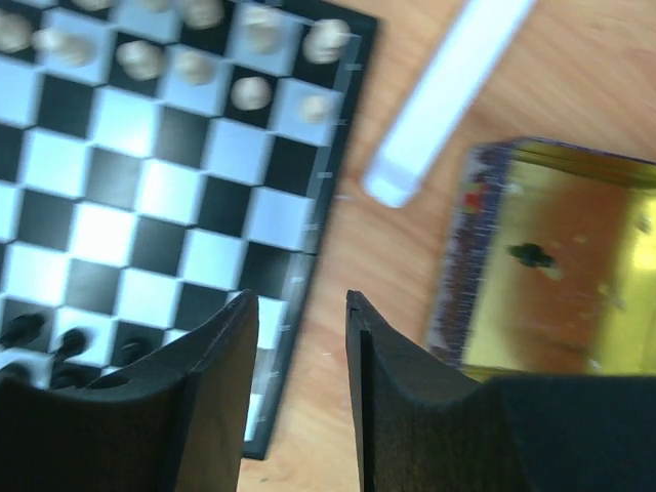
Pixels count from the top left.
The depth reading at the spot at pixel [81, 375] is 259 mm.
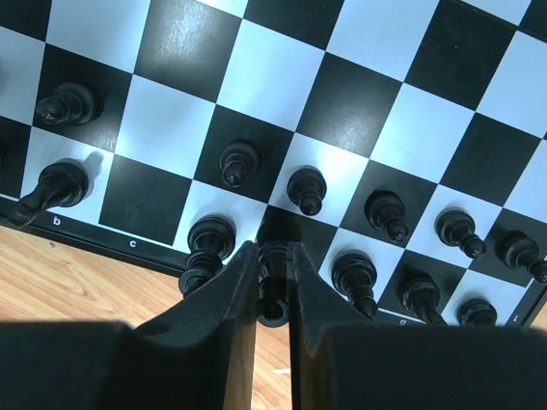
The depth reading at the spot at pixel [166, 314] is 85 mm.
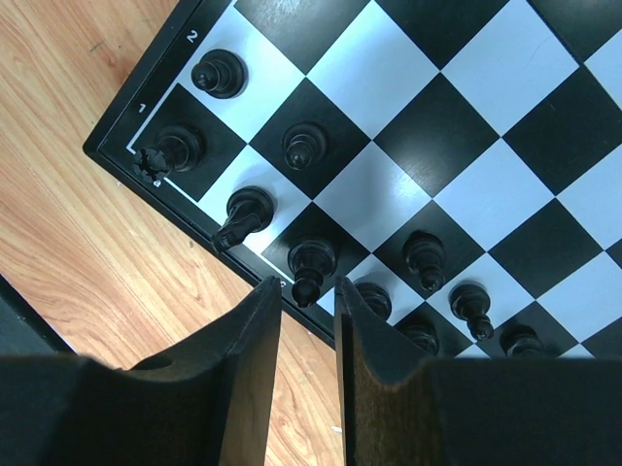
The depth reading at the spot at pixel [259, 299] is 118 mm.
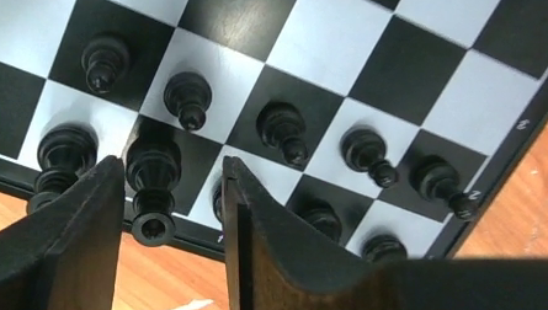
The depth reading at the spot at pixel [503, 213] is 247 mm.
